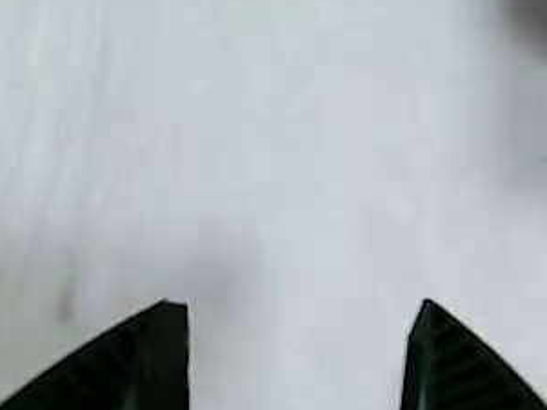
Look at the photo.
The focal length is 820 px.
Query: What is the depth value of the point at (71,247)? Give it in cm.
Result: Roughly 18 centimetres.
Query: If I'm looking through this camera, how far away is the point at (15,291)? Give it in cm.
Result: Roughly 18 centimetres from the viewpoint.
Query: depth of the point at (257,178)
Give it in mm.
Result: Somewhere near 183 millimetres.
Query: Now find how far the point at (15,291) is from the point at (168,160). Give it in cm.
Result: roughly 4 centimetres
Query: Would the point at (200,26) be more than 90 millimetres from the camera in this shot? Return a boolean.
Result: true
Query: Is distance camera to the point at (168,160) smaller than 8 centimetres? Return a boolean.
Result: false
